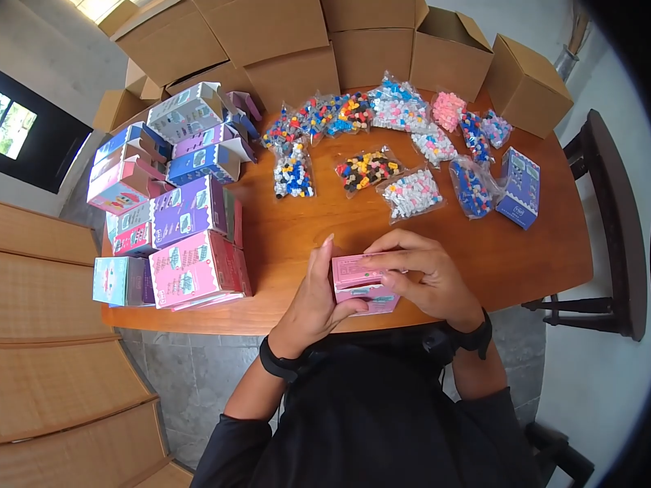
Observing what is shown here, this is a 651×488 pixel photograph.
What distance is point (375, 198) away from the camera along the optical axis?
1.296ft

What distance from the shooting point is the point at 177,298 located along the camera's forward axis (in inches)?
10.90

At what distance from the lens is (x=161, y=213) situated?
1.003 feet

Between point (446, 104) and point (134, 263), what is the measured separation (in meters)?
0.635

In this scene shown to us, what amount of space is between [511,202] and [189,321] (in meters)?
0.617

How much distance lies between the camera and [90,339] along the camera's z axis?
897 millimetres

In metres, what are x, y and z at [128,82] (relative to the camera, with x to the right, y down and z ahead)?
(-0.457, -0.416, 0.370)

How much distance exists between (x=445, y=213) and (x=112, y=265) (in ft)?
1.829

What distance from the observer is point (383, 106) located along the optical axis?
0.380 metres

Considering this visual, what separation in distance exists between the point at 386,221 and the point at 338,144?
0.162 meters

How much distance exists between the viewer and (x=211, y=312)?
39.8cm

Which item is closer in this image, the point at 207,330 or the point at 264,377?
the point at 264,377

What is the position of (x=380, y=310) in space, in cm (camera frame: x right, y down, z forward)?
(7.8, 9.1, 33.6)

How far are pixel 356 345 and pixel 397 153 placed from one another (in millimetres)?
404

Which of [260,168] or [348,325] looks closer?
[348,325]

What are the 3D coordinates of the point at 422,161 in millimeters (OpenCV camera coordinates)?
(171, -142, 395)

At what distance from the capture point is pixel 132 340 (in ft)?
3.969

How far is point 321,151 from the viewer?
0.426 meters

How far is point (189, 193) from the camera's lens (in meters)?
0.306

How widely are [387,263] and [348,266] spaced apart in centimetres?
4.3

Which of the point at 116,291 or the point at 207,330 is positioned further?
the point at 207,330
